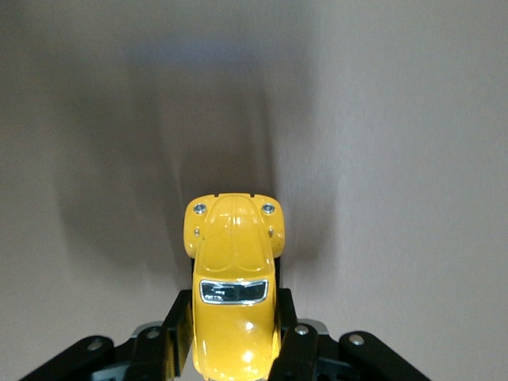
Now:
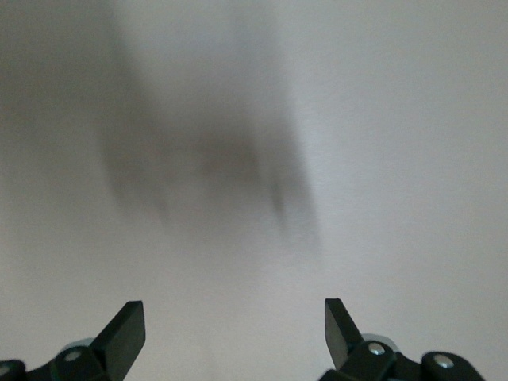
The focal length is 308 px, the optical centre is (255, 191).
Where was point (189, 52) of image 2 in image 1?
[365, 217]
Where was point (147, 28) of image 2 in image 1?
[313, 175]
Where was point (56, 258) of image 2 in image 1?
out of view
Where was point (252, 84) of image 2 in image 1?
[440, 268]
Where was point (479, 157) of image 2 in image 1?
out of view
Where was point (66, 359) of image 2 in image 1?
on the gripper
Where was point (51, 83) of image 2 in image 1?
[151, 229]
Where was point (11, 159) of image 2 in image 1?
[74, 318]
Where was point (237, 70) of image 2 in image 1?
[426, 248]
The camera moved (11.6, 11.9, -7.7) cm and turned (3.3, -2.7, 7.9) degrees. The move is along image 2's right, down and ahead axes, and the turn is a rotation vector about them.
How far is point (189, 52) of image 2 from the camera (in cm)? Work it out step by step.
Same point in image 1: (365, 217)
Lens distortion: small
Corrected for the turn = (365, 217) rotated by (-3.3, 2.7, -7.9) degrees = (386, 219)
Parallax in x = 386 - 189 = 197 px
Pixels from centre = 386 - 255 = 131 px
Depth = (focal length · move right - pixels from centre · move ahead) / parallax = (308 · 11.6 - 131 · (-7.7)) / 197 = (3572.8 - (-1008.7)) / 197 = 4581.5 / 197 = 23.3 cm
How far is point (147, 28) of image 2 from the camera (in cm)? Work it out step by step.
Same point in image 1: (313, 175)
Lens distortion: small
Corrected for the turn = (313, 175) rotated by (-3.3, 2.7, -7.9) degrees = (326, 184)
Parallax in x = 326 - 147 = 179 px
Pixels from centre = 326 - 255 = 71 px
Depth = (focal length · move right - pixels from centre · move ahead) / parallax = (308 · 11.6 - 71 · (-7.7)) / 179 = (3572.8 - (-546.7)) / 179 = 4119.5 / 179 = 23.0 cm
